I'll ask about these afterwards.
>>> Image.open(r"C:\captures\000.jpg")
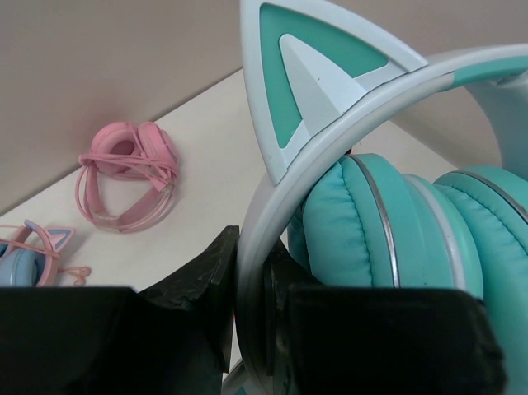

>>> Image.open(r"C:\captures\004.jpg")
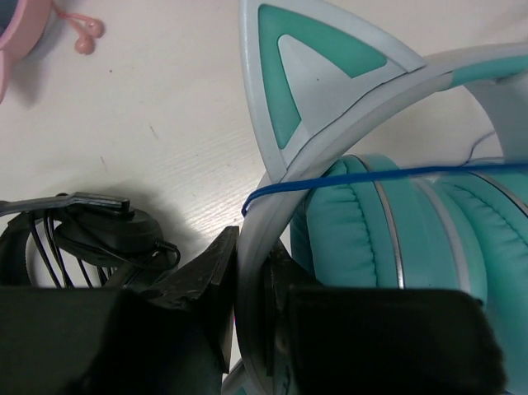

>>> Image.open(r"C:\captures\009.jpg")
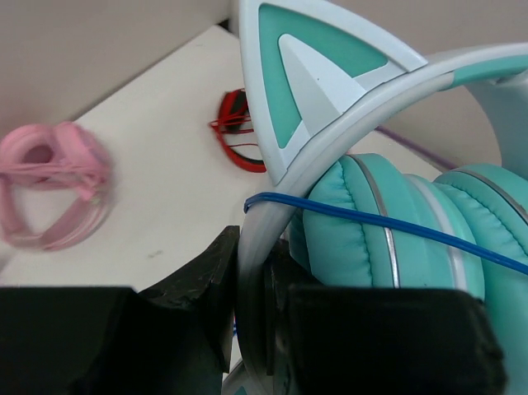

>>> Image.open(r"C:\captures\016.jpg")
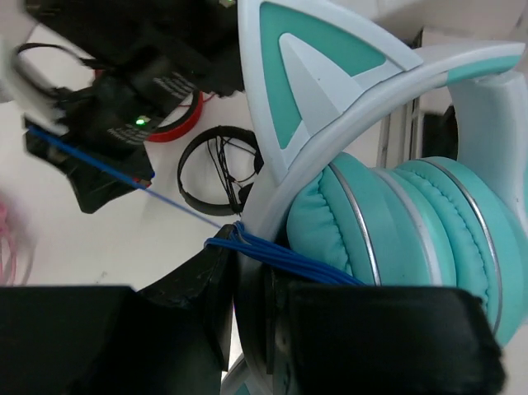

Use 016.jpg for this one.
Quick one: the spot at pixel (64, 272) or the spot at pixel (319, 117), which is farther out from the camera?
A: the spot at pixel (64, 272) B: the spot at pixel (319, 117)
A
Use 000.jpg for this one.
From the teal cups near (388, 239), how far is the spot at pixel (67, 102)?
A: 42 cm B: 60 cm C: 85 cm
B
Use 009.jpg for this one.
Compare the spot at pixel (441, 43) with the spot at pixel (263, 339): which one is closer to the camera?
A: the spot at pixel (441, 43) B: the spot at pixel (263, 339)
B
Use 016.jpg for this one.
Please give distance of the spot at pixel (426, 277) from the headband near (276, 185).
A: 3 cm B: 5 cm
B
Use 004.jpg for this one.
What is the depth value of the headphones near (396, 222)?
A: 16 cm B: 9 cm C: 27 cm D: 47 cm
B
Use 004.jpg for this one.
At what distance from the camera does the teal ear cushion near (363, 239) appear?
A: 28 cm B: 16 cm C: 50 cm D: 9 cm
D
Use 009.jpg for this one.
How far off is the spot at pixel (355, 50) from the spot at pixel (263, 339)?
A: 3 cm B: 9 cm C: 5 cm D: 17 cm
B
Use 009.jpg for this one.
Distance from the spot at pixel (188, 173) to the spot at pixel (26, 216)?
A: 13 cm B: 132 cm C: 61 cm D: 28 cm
D
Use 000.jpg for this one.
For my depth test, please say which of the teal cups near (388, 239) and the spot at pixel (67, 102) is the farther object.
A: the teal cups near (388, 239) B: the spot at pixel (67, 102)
B
